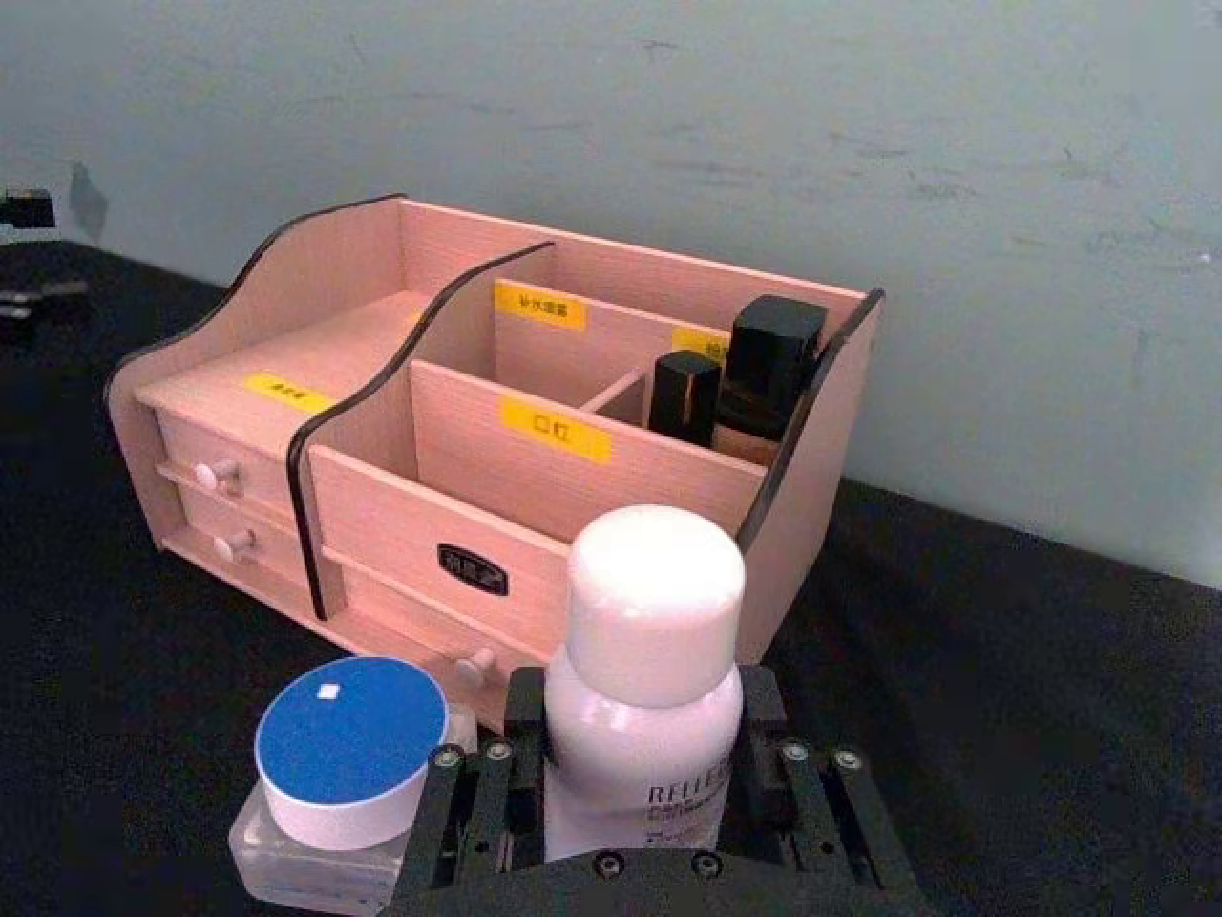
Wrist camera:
- Edge to edge, how wide is the blue lid near (354, 726)?
- Somewhere near 53 millimeters.
- Depth to the blue lid near (354, 726), please.
- Somewhere near 217 millimeters.
- How far is it from the white bottle near (642, 696) over to the blue lid near (354, 726)?
- Approximately 118 millimeters.
